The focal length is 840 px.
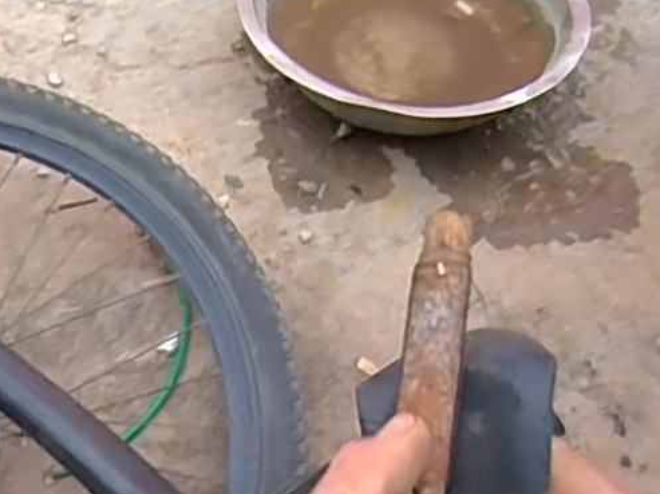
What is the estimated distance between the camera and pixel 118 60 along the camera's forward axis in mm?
999

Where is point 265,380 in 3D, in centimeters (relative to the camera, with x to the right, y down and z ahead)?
(-5.3, 11.1, 70.5)

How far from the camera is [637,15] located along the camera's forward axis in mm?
1084

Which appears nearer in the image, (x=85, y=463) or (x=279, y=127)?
(x=85, y=463)

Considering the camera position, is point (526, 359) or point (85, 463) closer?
point (526, 359)

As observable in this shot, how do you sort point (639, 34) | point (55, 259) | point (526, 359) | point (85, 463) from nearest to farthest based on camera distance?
point (526, 359) → point (85, 463) → point (55, 259) → point (639, 34)

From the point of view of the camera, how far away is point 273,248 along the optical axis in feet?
2.823

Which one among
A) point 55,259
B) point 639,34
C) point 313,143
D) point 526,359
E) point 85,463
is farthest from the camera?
point 639,34

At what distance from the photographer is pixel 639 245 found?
878mm

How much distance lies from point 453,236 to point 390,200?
0.629 metres

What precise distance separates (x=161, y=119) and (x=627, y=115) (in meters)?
0.533

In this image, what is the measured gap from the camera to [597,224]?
0.897 metres

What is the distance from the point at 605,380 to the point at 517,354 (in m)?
0.553

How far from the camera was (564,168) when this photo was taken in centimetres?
92.9

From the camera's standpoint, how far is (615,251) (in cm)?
87.7

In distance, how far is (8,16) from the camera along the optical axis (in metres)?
1.040

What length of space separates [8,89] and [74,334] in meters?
0.234

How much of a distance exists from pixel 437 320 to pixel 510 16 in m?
0.835

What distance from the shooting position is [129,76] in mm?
988

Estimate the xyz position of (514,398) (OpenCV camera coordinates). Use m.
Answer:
(0.056, 0.046, 0.260)

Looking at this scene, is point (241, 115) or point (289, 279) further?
point (241, 115)

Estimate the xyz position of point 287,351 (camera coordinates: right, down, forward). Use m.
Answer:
(-0.036, 0.088, 0.715)

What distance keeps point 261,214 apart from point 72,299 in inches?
8.19
